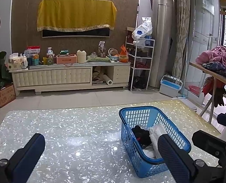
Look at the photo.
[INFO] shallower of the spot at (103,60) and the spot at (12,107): the spot at (12,107)
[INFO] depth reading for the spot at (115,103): 170 cm
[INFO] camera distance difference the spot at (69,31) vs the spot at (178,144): 133 cm
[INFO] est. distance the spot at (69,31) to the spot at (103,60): 67 cm
